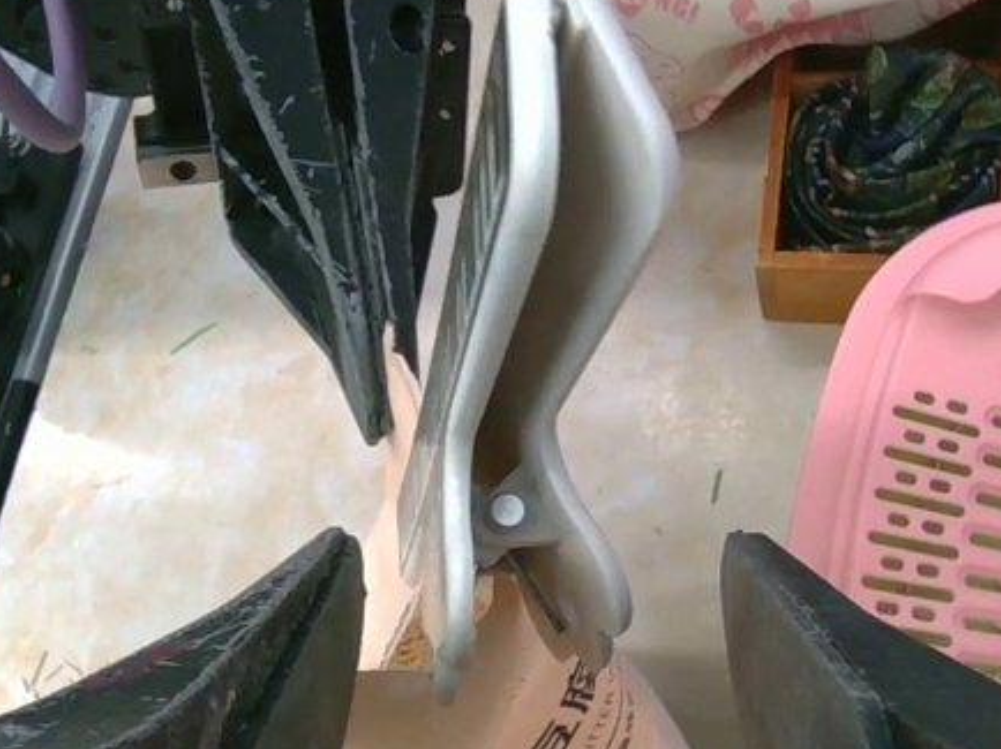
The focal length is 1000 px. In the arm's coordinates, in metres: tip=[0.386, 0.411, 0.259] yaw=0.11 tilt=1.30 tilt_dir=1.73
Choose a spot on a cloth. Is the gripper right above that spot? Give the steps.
Cloth: at (898, 130)
Going straight down, the gripper lands at: (550, 552)
Gap right in the image ≈ 0.094 m
Gap up in the image ≈ 0.203 m
Image right, in the arm's axes = (cos(yaw), sin(yaw)) = (cos(0.11), sin(0.11)) = (0.994, 0.110)
Image up, in the arm's axes = (-sin(yaw), cos(yaw)) = (-0.110, 0.994)
Move = gap right × image right + gap up × image up = 0.094 × (0.994, 0.110) + 0.203 × (-0.110, 0.994) = (0.071, 0.212) m
Target = tip + move = (0.386, 0.411) + (0.071, 0.212) = (0.457, 0.623) m
Distance to move = √(0.071² + 0.212²) = 0.224 m
Lined up (within 0.02 m)? 0.224 ≥ 0.02, so no
